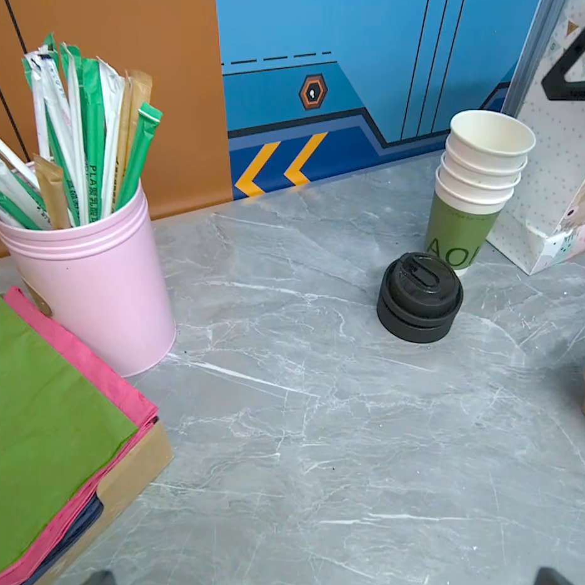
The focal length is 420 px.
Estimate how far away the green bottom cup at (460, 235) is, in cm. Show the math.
Physical span ≈ 6.9 cm
Opposite edges: (427, 226), (483, 242)
Span in pixels = √((483 - 427)² + (242 - 226)²) = 58 px
Depth = focal length · physical span / span in pixels = 420 · 6.9 / 58 = 50.0 cm
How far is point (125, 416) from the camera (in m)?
0.314
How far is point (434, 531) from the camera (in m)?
0.343
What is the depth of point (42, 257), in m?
0.303
